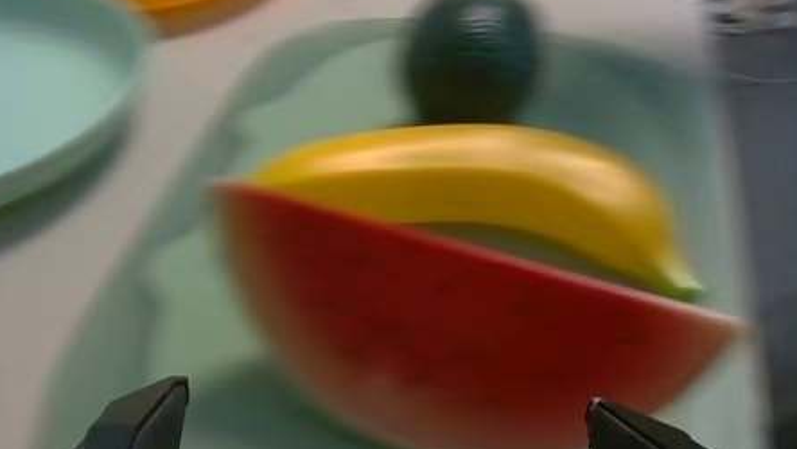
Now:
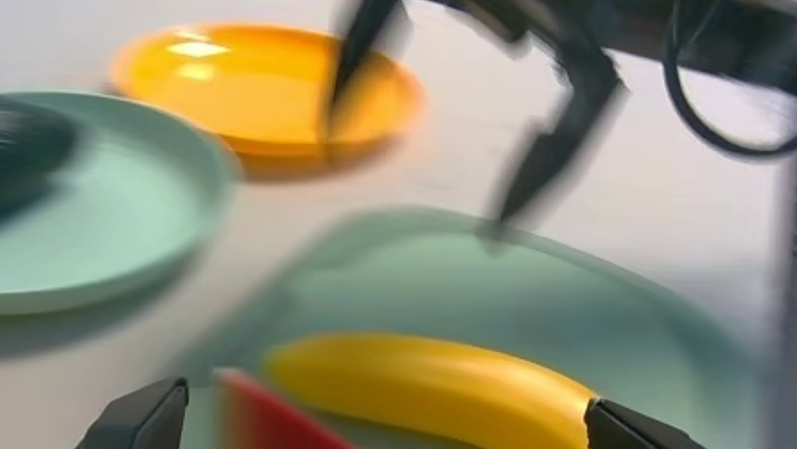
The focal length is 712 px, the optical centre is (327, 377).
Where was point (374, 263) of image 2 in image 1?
[313, 85]
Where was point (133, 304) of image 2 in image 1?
[86, 179]
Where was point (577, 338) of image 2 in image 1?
[531, 108]
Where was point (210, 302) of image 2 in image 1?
[163, 159]
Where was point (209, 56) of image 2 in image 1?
out of view
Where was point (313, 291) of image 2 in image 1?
[262, 125]
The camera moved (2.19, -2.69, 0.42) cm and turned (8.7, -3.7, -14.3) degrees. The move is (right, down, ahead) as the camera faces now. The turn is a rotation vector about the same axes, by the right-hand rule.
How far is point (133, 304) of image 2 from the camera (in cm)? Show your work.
Match in image 1: (86, 179)
Lens distortion: small
With the camera's turn undone = (86, 179) rotated by (-8.7, 3.7, 14.3) degrees = (183, 248)
Disparity in y = 248 - 304 = -56 px
Pixels from centre = 248 - 377 = -129 px
Depth = (focal length · move down - pixels from centre · move ahead) / disparity = (712 · (-2.69) - (-129) · 0.42) / (-56) = (-1915.28 - (-54.18)) / (-56) = -1861.1 / (-56) = 33.2 cm
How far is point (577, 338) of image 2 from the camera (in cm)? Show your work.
Match in image 1: (531, 108)
Lens distortion: small
With the camera's turn undone = (531, 108) rotated by (-8.7, 3.7, 14.3) degrees = (619, 282)
Disparity in y = 282 - 338 = -56 px
Pixels from centre = 282 - 377 = -95 px
Depth = (focal length · move down - pixels from centre · move ahead) / disparity = (712 · (-2.69) - (-95) · 0.42) / (-56) = (-1915.28 - (-39.9)) / (-56) = -1875.38 / (-56) = 33.5 cm
